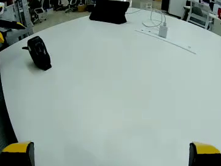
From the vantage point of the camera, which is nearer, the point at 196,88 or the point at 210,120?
the point at 210,120

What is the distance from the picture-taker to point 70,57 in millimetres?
390

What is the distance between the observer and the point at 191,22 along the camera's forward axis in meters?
2.297

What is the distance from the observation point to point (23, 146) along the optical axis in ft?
0.226

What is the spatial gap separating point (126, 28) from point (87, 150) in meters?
0.563

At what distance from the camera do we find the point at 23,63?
14.96 inches

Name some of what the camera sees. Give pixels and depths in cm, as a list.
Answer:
- tape measure (39, 52): 31.5 cm

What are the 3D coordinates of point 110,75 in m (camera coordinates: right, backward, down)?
(-0.001, -0.322, -0.019)

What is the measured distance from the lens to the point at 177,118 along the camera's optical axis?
0.223m

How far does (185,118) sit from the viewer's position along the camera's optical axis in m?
0.222

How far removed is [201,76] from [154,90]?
0.580 feet

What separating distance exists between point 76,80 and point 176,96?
0.237 meters

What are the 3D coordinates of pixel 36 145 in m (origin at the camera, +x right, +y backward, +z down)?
(-0.128, -0.182, 0.109)

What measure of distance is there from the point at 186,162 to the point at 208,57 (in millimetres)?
438

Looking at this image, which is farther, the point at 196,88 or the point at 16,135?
the point at 196,88

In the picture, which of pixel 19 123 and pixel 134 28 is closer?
pixel 19 123

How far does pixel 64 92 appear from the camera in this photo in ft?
0.914

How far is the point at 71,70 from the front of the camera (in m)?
0.340
